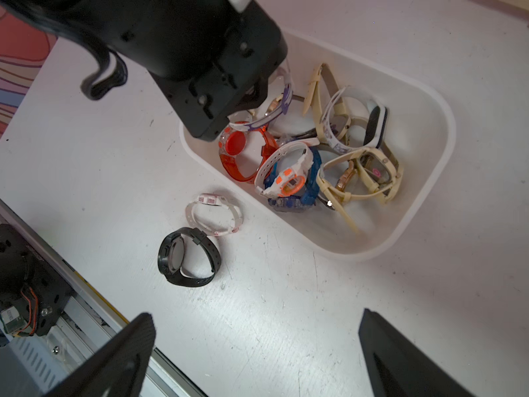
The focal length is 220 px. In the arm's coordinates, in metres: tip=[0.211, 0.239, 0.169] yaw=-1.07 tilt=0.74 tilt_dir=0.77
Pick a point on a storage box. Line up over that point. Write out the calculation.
Storage box: pixel (421, 124)
Going straight down, the gripper lands at: (297, 284)
Gap right in the image ≈ 0.126 m
Gap up in the image ≈ 0.143 m
Image right, in the arm's axes = (cos(yaw), sin(yaw)) = (cos(-1.07), sin(-1.07)) = (0.480, -0.877)
Image up, in the arm's axes = (-sin(yaw), cos(yaw)) = (0.877, 0.480)
Move = gap right × image right + gap up × image up = 0.126 × (0.480, -0.877) + 0.143 × (0.877, 0.480) = (0.186, -0.042) m
New position = tip + move = (0.211, 0.239) + (0.186, -0.042) = (0.397, 0.197) m
Length of the move = √(0.186² + (-0.042)²) = 0.191 m
Lined up to begin with (within 0.02 m)? 0.191 ≥ 0.02, so no
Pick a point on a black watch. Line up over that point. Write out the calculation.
Black watch: pixel (172, 245)
Going straight down, the gripper lands at: (297, 284)
Gap right in the image ≈ -0.136 m
Gap up in the image ≈ 0.038 m
Image right, in the arm's axes = (cos(yaw), sin(yaw)) = (cos(-1.07), sin(-1.07)) = (0.480, -0.877)
Image up, in the arm's axes = (-sin(yaw), cos(yaw)) = (0.877, 0.480)
Move = gap right × image right + gap up × image up = -0.136 × (0.480, -0.877) + 0.038 × (0.877, 0.480) = (-0.032, 0.138) m
New position = tip + move = (0.211, 0.239) + (-0.032, 0.138) = (0.179, 0.377) m
Length of the move = √((-0.032)² + 0.138²) = 0.142 m
Lined up to begin with (within 0.02 m)? 0.142 ≥ 0.02, so no
